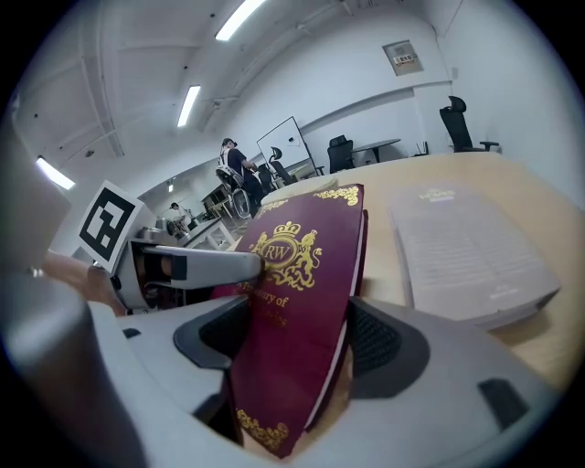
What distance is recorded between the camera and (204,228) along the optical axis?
110.4 centimetres

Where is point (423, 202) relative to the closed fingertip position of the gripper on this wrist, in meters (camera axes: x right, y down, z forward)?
(0.202, -0.096, 0.065)

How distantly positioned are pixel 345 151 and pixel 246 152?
9.078 feet

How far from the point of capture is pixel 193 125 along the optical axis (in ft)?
9.350

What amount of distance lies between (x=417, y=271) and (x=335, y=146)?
8.835ft

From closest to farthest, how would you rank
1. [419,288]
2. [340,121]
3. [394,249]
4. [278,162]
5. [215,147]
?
[419,288], [394,249], [278,162], [340,121], [215,147]

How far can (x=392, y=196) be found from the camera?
30.0 centimetres

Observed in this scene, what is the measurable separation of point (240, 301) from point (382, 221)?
260mm

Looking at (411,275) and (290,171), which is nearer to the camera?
(411,275)

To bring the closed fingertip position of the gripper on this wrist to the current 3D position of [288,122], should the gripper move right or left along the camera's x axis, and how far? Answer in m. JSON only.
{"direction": "left", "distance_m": 0.219}

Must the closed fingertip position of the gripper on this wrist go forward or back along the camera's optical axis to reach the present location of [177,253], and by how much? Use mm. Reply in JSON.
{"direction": "back", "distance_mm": 23}

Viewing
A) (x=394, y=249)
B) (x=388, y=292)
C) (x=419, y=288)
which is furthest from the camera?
(x=394, y=249)

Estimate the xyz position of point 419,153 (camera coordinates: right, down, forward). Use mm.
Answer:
(1958, -1258, 1665)

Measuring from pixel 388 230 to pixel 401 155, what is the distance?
261.2 cm

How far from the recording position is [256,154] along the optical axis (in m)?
3.319

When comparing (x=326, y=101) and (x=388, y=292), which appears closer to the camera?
(x=388, y=292)

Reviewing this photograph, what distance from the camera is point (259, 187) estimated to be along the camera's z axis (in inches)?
80.59

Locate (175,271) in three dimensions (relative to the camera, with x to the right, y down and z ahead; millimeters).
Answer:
(-94, 31, 80)

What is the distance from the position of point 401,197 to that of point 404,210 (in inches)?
1.81

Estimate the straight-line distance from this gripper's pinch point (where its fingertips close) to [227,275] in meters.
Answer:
0.055

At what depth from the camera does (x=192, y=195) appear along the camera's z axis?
582.8 centimetres

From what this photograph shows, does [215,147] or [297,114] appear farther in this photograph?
[215,147]

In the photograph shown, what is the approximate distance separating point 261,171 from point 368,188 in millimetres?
3322

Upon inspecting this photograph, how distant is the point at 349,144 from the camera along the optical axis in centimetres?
206.6

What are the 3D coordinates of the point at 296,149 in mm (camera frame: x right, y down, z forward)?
(-69, -1630, 2574)

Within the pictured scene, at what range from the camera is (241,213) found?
2068mm

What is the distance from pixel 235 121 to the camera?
2904 mm
